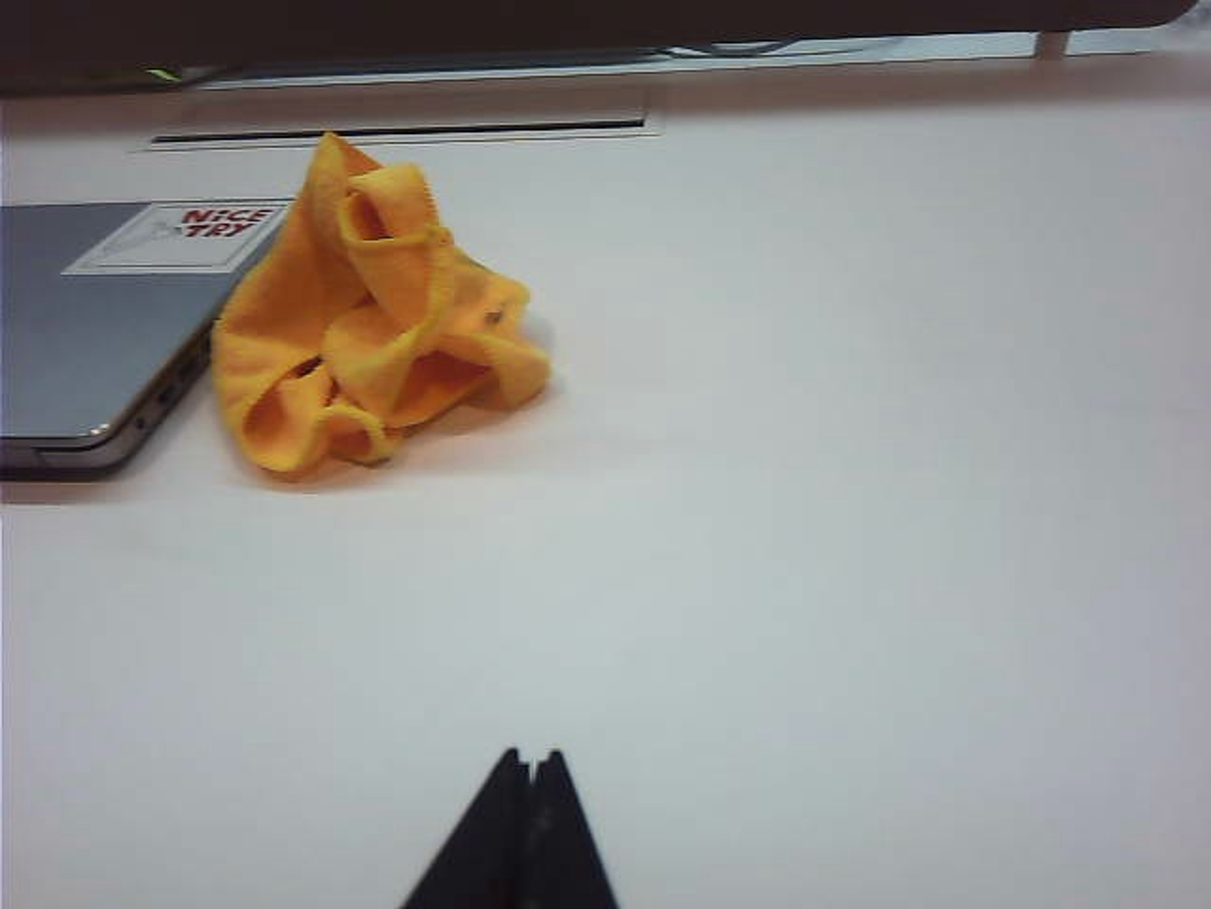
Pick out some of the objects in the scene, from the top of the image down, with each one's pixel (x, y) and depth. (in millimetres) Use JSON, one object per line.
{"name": "gray laptop", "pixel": [106, 313], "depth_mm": 393}
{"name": "orange cloth", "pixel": [364, 320], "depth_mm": 352}

